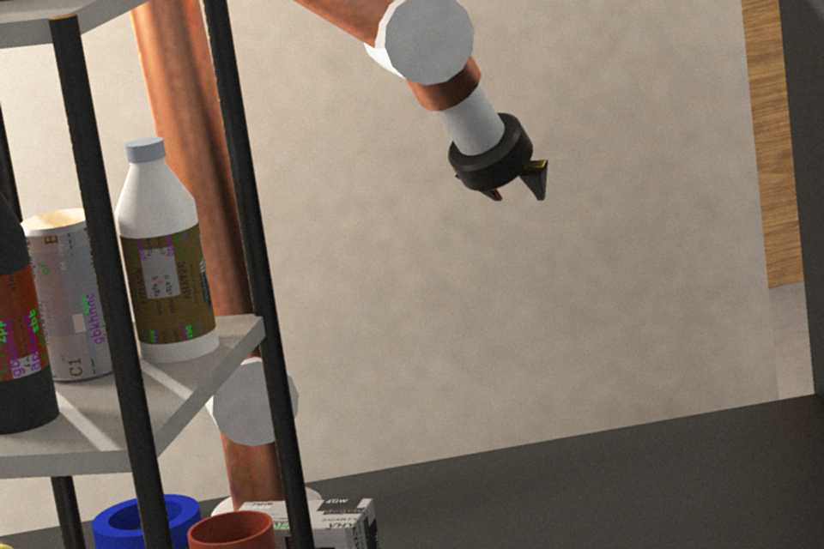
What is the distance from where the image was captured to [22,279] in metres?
1.470

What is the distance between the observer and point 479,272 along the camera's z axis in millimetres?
2412

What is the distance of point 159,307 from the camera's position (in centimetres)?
158.9

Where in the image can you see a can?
(68, 296)

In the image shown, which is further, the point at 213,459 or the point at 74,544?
the point at 213,459

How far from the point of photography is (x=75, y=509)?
70.30 inches

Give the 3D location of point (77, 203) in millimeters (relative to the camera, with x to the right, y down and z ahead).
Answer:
(-374, -79, 2332)

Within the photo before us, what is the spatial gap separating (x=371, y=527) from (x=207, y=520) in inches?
6.05

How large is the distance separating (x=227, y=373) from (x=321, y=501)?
1.225ft

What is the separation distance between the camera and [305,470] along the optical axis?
2445mm

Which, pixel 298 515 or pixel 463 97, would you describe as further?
pixel 463 97

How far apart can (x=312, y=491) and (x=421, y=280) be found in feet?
1.326

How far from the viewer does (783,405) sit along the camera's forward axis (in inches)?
87.80

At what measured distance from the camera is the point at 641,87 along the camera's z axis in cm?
238.2

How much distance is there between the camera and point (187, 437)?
2.416m

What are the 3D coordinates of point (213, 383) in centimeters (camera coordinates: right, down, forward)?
(-14.9, 8.2, 156.4)

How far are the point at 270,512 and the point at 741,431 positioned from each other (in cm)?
53.6

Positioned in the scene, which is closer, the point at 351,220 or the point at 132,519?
the point at 132,519
